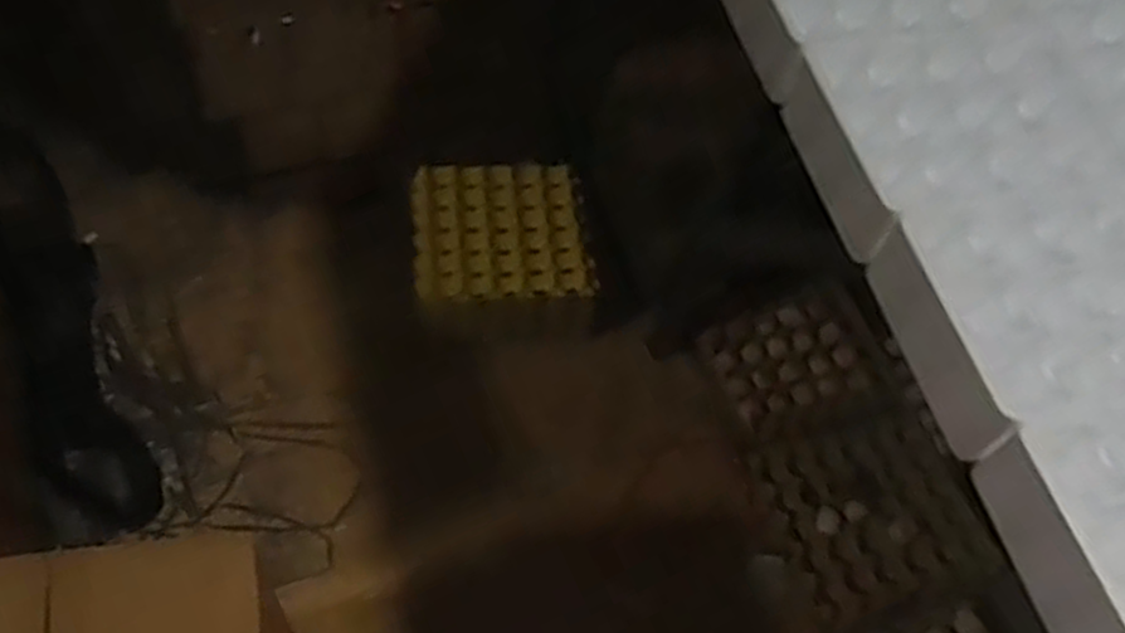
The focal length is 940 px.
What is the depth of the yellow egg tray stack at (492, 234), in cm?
161.4
